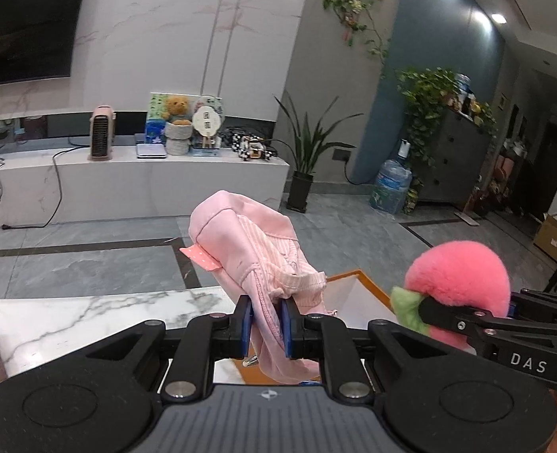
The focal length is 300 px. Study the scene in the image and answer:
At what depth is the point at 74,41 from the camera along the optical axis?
914 mm

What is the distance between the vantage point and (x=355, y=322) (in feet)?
1.571

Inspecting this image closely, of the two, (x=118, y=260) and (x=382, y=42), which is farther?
(x=382, y=42)

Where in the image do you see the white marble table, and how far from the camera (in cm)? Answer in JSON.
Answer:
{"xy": [68, 324], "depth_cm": 35.1}

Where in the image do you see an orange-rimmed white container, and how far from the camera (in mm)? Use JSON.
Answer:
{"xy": [353, 292], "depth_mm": 476}

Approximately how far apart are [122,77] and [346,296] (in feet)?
4.776

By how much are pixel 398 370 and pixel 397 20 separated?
2461 millimetres

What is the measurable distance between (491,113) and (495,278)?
3.451 meters

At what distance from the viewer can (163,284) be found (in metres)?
1.053

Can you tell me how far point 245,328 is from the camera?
109 mm

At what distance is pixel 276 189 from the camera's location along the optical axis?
171.1 cm

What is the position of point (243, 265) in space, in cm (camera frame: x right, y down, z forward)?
(-1.7, 2.0, 14.8)

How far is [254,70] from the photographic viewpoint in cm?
153.0

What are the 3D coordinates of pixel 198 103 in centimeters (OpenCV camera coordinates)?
(-42.3, -65.8, 144.9)

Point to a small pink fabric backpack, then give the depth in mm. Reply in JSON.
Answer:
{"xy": [255, 253], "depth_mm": 151}

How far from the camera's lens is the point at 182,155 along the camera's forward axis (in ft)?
4.682

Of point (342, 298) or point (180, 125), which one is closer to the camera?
point (342, 298)

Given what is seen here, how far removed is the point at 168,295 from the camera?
472 mm

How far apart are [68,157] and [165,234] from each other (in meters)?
0.632
